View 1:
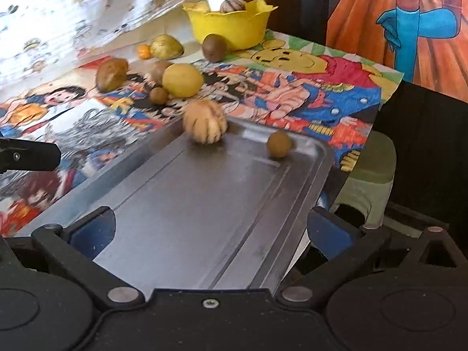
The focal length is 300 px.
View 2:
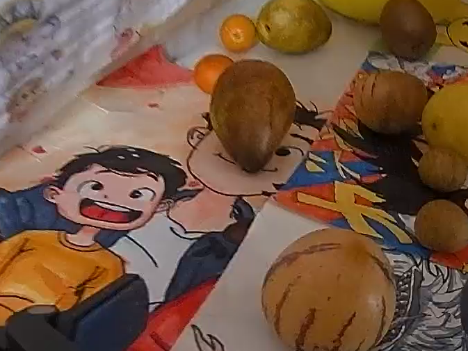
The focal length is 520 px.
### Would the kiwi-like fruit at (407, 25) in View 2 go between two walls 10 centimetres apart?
Yes

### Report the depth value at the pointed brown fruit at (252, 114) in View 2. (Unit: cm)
I'd say 28.7 centimetres.

